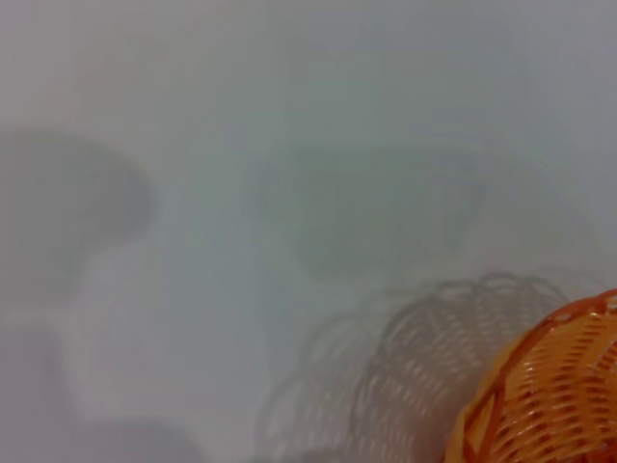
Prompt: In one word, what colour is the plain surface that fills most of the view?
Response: Grey

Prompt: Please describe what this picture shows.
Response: Part of an orange woven basket is at the bottom right, casting a lacy shadow on a plain, pale grey surface with other soft shadows.

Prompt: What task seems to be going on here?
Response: The camera may be moving near an orange woven basket, but no clear task can be seen.

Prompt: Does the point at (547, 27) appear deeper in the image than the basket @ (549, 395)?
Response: Yes

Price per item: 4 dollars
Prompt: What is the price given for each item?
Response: Each item costs 4 dollars.

